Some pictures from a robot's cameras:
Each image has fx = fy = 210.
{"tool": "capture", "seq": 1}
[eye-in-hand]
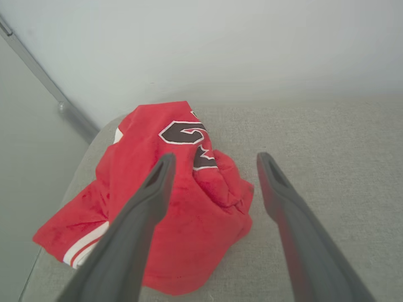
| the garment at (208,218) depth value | 0.18 m |
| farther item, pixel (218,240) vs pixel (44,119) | pixel (44,119) |
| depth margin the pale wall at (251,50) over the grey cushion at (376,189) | 0.22 m |
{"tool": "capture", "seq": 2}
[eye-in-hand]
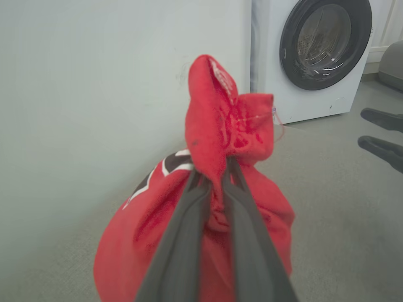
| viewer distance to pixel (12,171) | 0.42 m |
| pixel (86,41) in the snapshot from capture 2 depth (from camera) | 0.45 m |
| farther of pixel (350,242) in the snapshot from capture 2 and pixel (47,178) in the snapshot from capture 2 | pixel (47,178) in the snapshot from capture 2 |
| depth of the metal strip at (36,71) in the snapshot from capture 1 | 0.52 m |
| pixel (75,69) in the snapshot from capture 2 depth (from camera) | 0.45 m |
